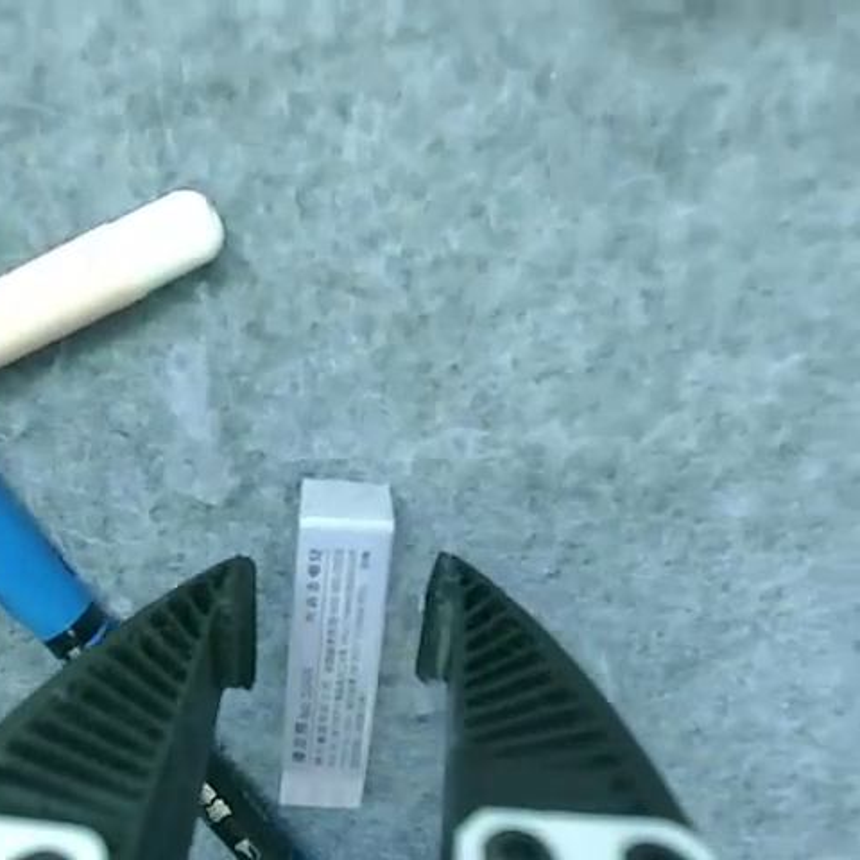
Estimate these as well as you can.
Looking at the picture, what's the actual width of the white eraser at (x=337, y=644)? Approximately 0.6 inches
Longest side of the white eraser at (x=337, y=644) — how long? Approximately 2.4 inches
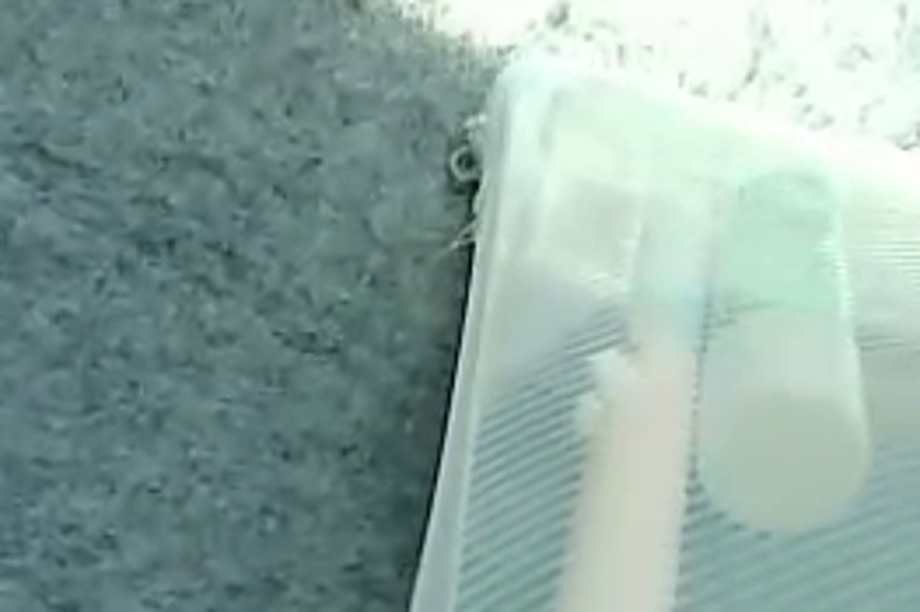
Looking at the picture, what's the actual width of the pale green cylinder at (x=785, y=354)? Approximately 0.7 inches
